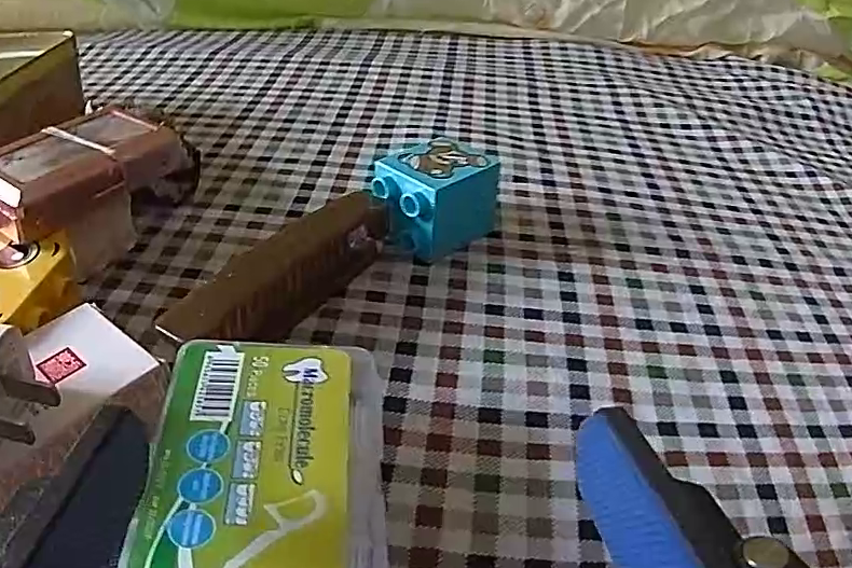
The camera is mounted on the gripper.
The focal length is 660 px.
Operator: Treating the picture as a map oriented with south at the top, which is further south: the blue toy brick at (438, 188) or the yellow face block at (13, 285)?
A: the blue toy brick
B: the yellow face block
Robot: A
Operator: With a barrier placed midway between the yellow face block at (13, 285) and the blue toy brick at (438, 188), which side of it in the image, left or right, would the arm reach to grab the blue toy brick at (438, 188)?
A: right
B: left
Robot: A
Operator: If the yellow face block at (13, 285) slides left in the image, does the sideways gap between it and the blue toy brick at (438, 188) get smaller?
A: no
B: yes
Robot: A
